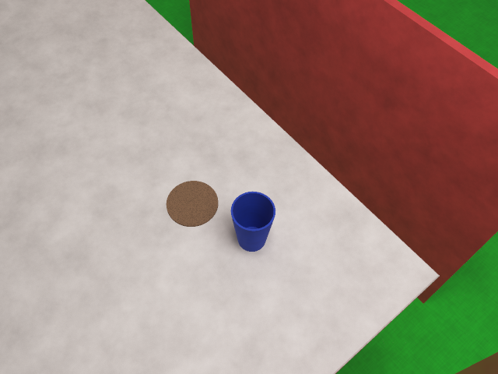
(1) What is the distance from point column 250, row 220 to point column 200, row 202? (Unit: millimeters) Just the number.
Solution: 101
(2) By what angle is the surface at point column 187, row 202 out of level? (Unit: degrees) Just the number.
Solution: 0
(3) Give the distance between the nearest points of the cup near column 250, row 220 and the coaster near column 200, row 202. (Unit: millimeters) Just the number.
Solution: 55
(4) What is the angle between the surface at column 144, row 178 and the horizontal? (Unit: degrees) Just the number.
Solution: 0
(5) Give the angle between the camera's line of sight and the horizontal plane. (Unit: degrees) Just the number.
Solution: 58
